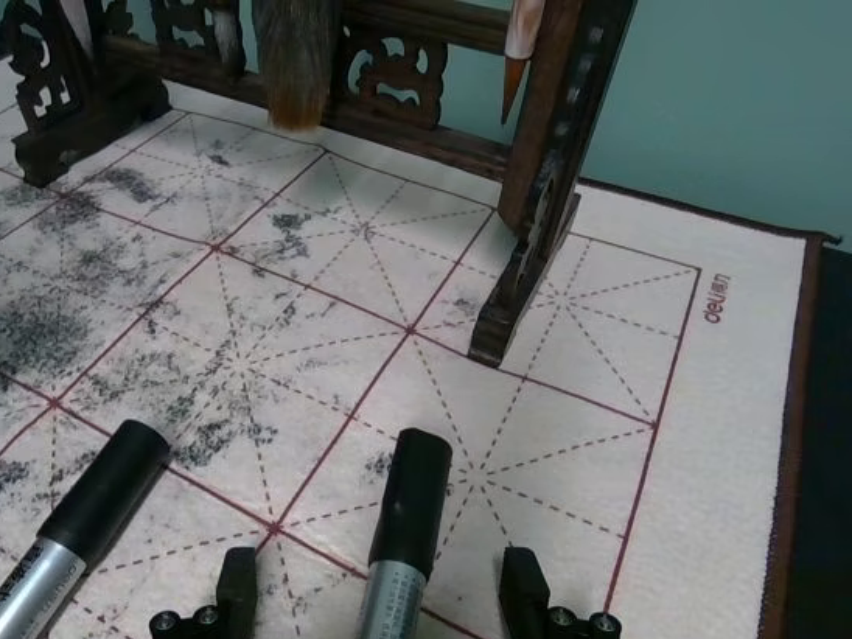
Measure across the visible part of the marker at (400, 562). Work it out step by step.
Physical size: about 1.8 cm
Edges: (368, 556), (431, 568)
Size in the image = sqrt((431 - 368)^2 + (568 - 556)^2) = 64 px
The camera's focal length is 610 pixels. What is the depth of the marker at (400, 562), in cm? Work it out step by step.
Distance = focal length * physical size / size in the image = 610 * 1.8 / 64 = 17.2 cm
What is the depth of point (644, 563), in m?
0.189
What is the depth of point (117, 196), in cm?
31.4
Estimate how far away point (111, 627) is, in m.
0.179
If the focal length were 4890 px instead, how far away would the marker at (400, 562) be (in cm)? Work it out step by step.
Distance = focal length * physical size / size in the image = 4890 * 1.8 / 64 = 137.5 cm
